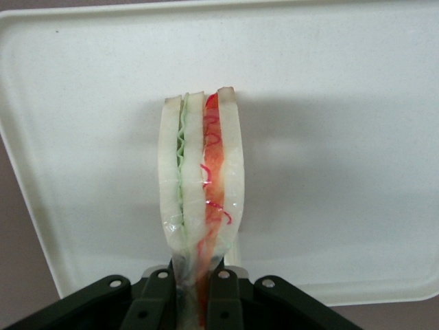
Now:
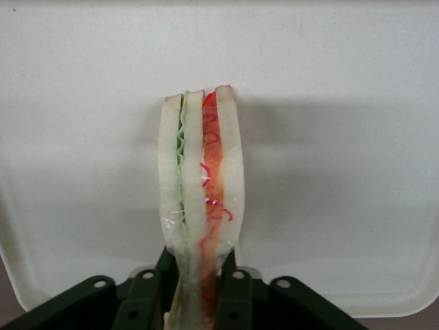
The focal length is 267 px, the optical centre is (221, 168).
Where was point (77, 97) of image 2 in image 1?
[113, 106]
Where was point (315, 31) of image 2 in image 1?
[331, 36]
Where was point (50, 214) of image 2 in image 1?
[87, 216]
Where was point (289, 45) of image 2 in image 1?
[307, 50]
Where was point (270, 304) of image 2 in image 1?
on the gripper
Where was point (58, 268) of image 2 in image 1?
[95, 267]
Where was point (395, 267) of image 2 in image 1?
[412, 253]
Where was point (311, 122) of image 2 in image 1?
[329, 119]
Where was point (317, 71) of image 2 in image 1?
[333, 72]
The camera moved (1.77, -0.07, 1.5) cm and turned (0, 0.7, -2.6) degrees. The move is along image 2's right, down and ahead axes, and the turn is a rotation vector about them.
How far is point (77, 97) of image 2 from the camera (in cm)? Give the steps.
In image 1: (113, 106)
Lens distortion: small
Corrected for the turn = (113, 106) rotated by (0, -0.7, 2.6) degrees = (112, 101)
Shift in x = 112 - 77 = 35 px
Pixels from centre = 112 - 221 = -109 px
Depth = (focal length × move right - pixels from centre × move ahead) / shift = (267 × 1.77 - (-109) × 1.5) / 35 = (472.59 - (-163.5)) / 35 = 636.09 / 35 = 18.2 cm
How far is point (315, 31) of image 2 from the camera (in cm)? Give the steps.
In image 1: (331, 36)
Lens distortion: small
Corrected for the turn = (331, 36) rotated by (0, -0.7, 2.6) degrees = (333, 42)
Shift in x = 333 - 315 = 18 px
Pixels from centre = 333 - 221 = 112 px
Depth = (focal length × move right - pixels from centre × move ahead) / shift = (267 × 1.77 - 112 × 1.5) / 18 = (472.59 - 168) / 18 = 304.59 / 18 = 16.9 cm
